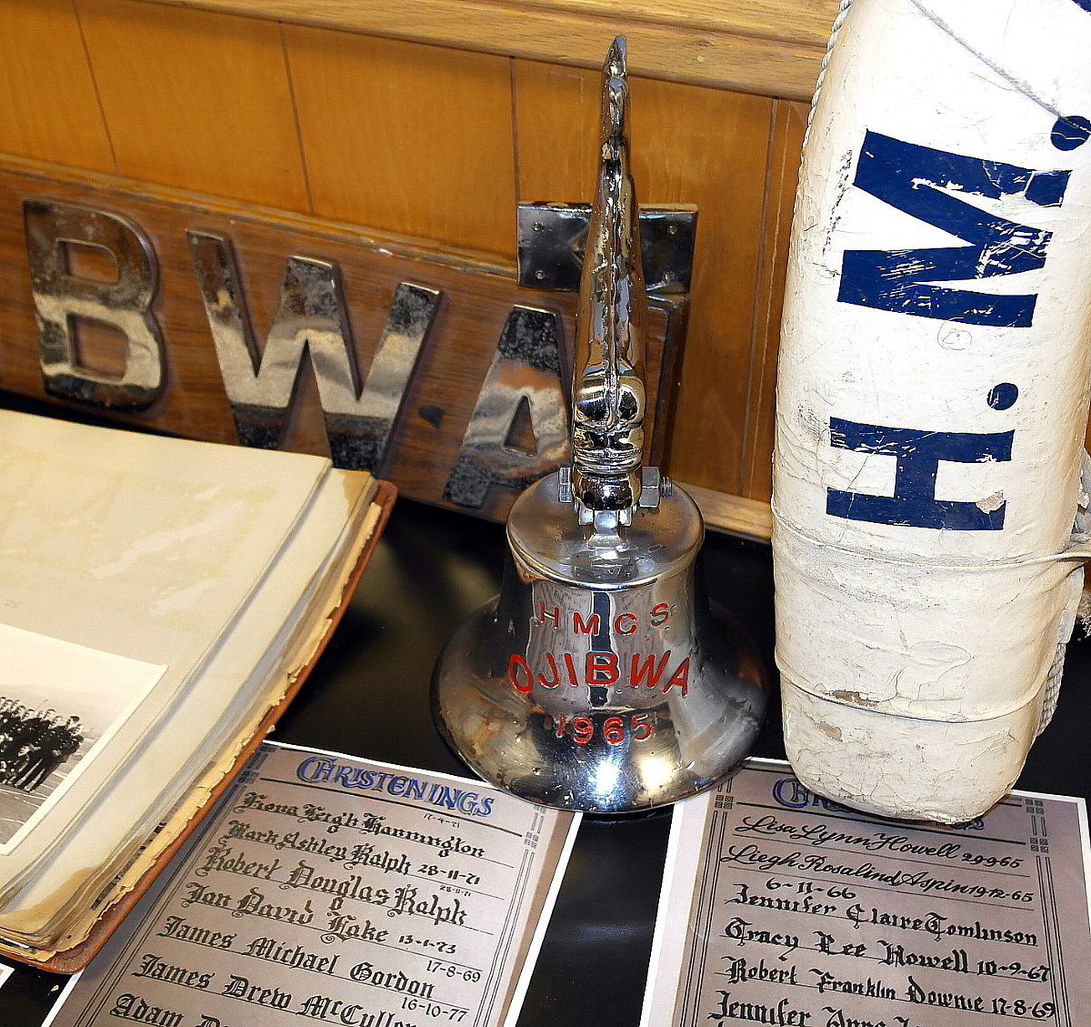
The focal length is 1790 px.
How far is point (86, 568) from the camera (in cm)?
104.3
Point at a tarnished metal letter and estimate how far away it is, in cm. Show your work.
Pixel: (323, 347)
Edge pixels: (190, 251), (399, 408)
Apparent span = √((399 − 190)² + (408 − 251)²) = 261 px
Physical span ≈ 16.9 cm
Distance from the camera = focal length × physical span / apparent span = 1790 × 16.9 / 261 = 115.9 cm
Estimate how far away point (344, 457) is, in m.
1.172
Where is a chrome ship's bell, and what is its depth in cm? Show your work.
Pixel: (601, 583)
Edge pixels: (595, 812), (623, 37)
Apparent span = √((623 − 595)² + (812 − 37)²) = 776 px
Physical span ≈ 40.8 cm
Distance from the camera = focal length × physical span / apparent span = 1790 × 40.8 / 776 = 94.1 cm
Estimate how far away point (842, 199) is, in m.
0.792
